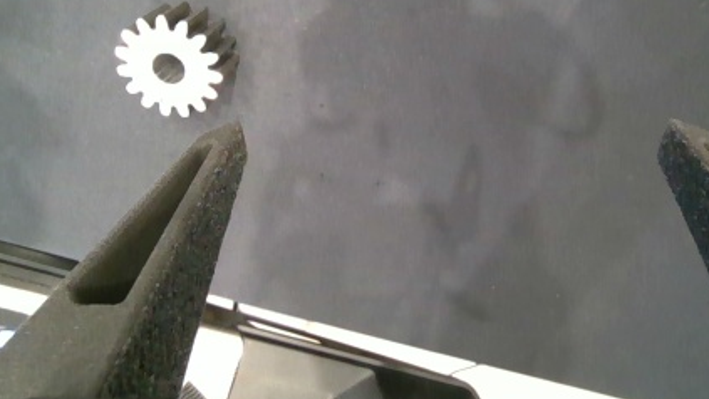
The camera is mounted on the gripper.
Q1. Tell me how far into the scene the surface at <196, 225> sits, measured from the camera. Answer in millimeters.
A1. 100 millimeters

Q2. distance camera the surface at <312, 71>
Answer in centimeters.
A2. 28.6 centimeters

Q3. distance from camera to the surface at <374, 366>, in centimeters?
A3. 46.9 centimeters

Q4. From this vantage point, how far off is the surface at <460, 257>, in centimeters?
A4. 34.3 centimeters

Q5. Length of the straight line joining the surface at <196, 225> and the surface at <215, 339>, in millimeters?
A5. 379 millimeters

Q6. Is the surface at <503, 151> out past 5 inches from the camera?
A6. Yes

